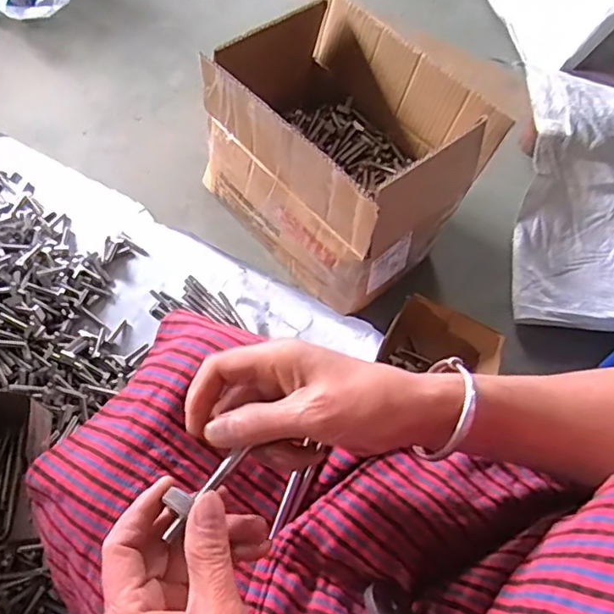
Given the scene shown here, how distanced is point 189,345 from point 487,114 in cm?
53.6

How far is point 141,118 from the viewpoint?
997mm

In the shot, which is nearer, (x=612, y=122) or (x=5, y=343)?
(x=5, y=343)

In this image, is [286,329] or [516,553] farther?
[286,329]

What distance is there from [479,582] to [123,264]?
2.243 ft

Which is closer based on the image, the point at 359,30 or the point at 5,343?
the point at 5,343

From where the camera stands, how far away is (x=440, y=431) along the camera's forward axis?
315 millimetres

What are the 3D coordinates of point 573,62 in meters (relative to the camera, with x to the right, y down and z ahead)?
(0.518, -0.487, 1.157)

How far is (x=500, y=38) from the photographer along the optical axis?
1.31 m

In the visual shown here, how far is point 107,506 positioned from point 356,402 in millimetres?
183

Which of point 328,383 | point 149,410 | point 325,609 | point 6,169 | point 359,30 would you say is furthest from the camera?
point 6,169

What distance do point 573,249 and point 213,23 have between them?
885 mm

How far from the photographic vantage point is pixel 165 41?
1.12m

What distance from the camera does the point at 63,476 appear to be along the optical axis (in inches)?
13.60

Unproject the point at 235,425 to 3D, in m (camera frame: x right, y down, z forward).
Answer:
(-0.040, 0.063, 0.280)

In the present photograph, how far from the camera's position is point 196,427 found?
0.29m

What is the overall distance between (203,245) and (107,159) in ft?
0.86

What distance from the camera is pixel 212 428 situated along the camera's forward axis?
280 millimetres

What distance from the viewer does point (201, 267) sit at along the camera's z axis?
0.85m

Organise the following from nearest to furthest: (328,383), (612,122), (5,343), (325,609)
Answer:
(328,383), (325,609), (5,343), (612,122)

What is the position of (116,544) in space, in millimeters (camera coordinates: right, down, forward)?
(-92, 113, 243)

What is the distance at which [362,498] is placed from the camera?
36.2 centimetres

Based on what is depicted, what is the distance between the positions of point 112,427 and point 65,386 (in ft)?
1.15
